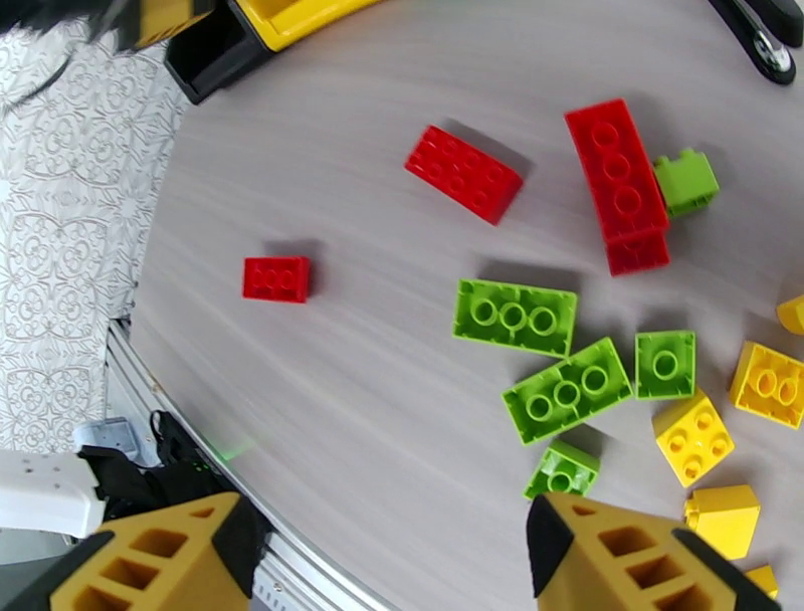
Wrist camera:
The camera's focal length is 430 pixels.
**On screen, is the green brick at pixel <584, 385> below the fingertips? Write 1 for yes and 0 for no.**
0.

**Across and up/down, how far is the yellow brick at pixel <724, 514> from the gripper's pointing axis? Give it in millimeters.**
You'd move 156 mm to the right and 67 mm down.

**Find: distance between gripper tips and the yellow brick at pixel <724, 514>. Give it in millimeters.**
Around 171 mm, I'd say.

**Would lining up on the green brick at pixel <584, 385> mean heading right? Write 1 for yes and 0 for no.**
1

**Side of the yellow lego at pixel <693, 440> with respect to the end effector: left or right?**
My answer: right.

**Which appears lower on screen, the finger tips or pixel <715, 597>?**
Pixel <715, 597> is lower in the picture.

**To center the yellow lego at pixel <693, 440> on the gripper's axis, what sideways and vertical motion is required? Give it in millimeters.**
In gripper coordinates, pointing the fingers straight at the yellow lego at pixel <693, 440> calls for a shift of 128 mm to the right and 33 mm down.

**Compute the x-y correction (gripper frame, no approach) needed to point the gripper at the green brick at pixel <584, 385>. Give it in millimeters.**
The sideways and vertical offset from the gripper's axis to the green brick at pixel <584, 385> is 87 mm to the right and 35 mm down.

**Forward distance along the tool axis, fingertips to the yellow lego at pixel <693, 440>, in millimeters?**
About 45 mm along the axis.

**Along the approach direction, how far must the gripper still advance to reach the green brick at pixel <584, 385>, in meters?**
Approx. 0.09 m.

